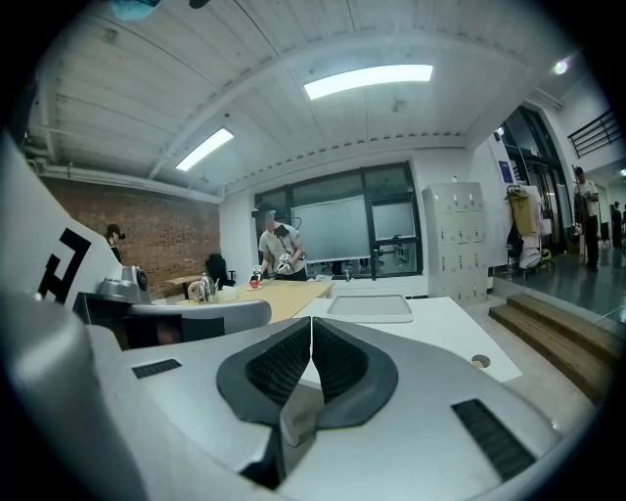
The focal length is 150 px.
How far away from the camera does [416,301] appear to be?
2.144ft

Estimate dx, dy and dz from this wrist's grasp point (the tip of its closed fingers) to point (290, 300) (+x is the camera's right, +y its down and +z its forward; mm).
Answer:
(-141, 307, 830)

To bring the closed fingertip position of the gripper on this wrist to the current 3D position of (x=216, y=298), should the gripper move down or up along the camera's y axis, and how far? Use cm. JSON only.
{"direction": "down", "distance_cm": 31.3}

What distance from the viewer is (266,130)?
5.846ft

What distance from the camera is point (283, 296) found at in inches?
40.69

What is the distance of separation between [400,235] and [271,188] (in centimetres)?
293.9

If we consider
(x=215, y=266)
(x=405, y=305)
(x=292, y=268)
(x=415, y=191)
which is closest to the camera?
(x=405, y=305)

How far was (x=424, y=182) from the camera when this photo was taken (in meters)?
2.03

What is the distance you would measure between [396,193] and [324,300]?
8.281 ft

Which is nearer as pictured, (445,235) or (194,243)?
(445,235)

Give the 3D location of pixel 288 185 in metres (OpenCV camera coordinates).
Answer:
(-0.575, -1.386, 3.184)

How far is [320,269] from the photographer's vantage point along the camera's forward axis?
301.6 centimetres

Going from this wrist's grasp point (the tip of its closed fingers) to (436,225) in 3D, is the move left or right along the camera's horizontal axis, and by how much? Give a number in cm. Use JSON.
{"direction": "right", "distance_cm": 168.6}

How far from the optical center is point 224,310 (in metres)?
0.09

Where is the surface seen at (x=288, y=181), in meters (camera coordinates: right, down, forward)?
(-0.551, -1.411, 3.030)

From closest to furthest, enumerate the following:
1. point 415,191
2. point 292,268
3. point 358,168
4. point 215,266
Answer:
point 292,268
point 415,191
point 358,168
point 215,266

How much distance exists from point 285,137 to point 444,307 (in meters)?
2.71

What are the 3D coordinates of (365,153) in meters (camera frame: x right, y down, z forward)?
(0.897, -1.615, 2.231)

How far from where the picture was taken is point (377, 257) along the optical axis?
2.65 m

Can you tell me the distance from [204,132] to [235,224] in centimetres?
215.7

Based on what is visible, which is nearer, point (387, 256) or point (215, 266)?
point (387, 256)

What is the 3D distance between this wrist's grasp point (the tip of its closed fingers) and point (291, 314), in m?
0.69

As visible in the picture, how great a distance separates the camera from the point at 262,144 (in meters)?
2.07

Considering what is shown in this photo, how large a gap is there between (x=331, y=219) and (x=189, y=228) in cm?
314.2

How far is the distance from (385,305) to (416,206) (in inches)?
96.30

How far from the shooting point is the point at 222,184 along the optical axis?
3156 millimetres

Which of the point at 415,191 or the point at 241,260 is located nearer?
the point at 415,191
